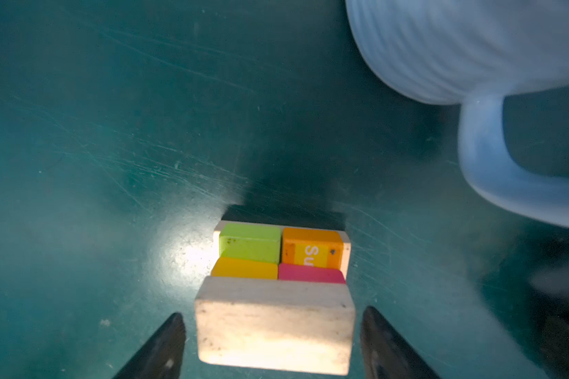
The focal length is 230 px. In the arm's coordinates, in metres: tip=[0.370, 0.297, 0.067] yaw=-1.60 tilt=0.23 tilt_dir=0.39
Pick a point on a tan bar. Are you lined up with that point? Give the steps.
Tan bar: at (275, 331)
Going straight down, the gripper lands at: (263, 323)
Offset right in the image ≈ 0.005 m
Offset up in the image ≈ 0.003 m
Image right, in the arm's axes = (cos(yaw), sin(yaw)) = (cos(-1.60), sin(-1.60)) = (-0.029, -1.000)
Image up, in the arm's axes = (-sin(yaw), cos(yaw)) = (1.000, -0.029)
Move = offset right * image right + offset up * image up = 0.005 * (-0.029, -1.000) + 0.003 * (1.000, -0.029) = (0.003, -0.005) m
New position = tip + move = (0.370, 0.297) + (0.003, -0.005) = (0.373, 0.292) m
Length of the move = sqrt(0.003^2 + (-0.005)^2) = 0.006 m
Lined up (within 0.02 m)? 0.006 < 0.02, so yes
